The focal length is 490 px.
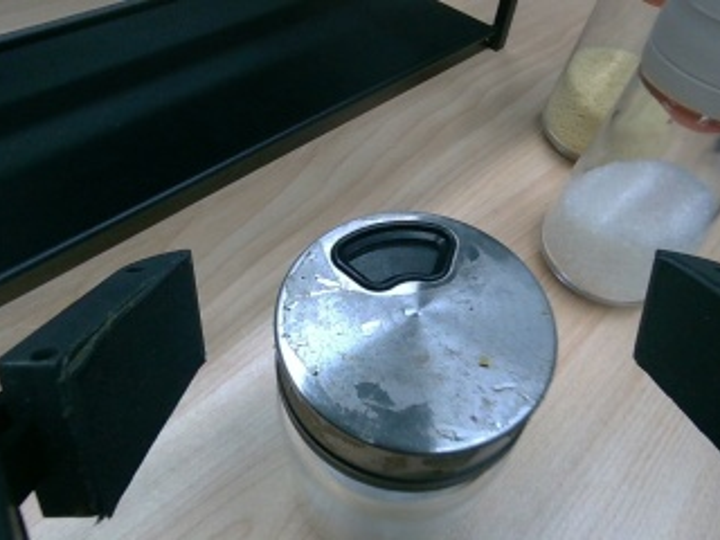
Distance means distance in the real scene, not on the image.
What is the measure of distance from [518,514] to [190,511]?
0.097 m

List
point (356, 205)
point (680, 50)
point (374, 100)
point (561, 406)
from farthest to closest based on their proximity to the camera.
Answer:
point (374, 100) → point (356, 205) → point (561, 406) → point (680, 50)

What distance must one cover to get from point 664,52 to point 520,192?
96 mm

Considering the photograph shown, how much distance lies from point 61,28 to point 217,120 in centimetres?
13.4

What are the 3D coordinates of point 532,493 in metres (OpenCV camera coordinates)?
(0.054, 0.070, 0.149)

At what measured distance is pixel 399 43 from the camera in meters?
0.304

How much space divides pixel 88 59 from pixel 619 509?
1.069 ft

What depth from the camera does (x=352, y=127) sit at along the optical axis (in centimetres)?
26.0

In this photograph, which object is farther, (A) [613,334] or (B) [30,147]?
(B) [30,147]

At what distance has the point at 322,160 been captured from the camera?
241 mm

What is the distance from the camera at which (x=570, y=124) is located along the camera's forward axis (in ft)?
0.822

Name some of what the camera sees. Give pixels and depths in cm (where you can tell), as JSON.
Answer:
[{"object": "black metal rack", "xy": [131, 136], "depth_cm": 23.4}, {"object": "bench", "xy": [604, 451], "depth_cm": 15.9}, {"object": "small glass shaker jar", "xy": [415, 363]}]

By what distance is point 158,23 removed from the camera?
1.000ft

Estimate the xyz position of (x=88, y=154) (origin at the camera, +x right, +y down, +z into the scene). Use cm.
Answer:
(-12.2, -5.2, 22.5)

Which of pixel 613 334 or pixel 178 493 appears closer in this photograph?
pixel 178 493

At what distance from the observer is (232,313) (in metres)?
0.182

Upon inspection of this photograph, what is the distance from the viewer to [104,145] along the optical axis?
229mm

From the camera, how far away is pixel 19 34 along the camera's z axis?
285 mm
